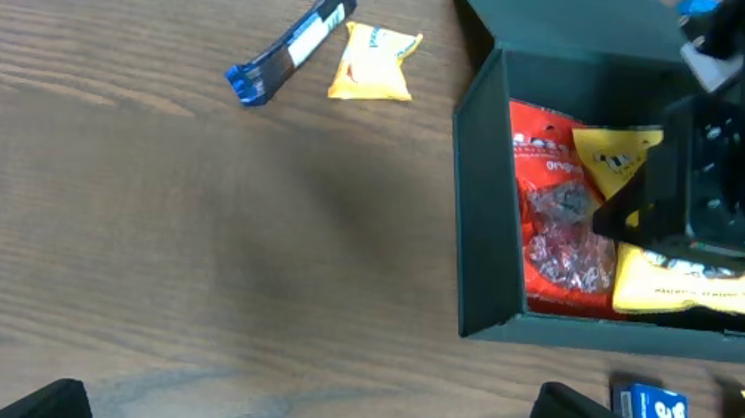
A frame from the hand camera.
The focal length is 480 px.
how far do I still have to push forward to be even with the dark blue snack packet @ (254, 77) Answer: 298 mm
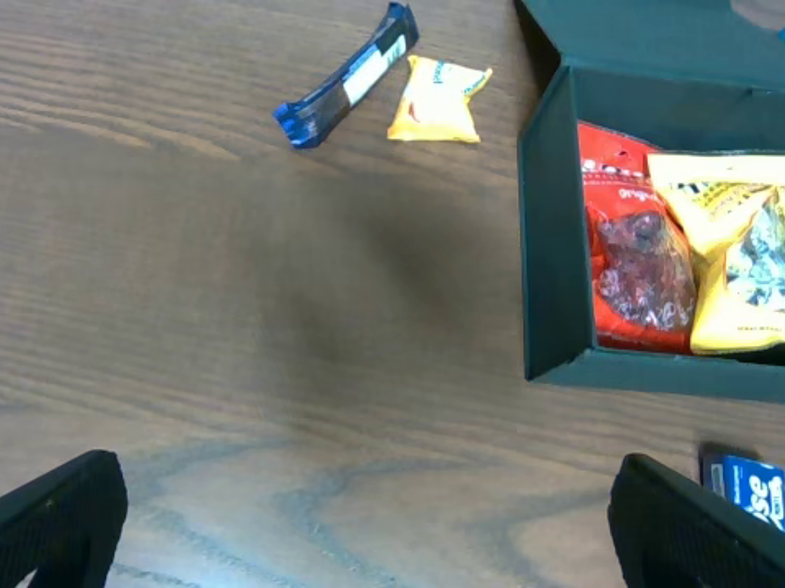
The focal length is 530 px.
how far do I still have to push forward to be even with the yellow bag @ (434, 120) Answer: 309 mm
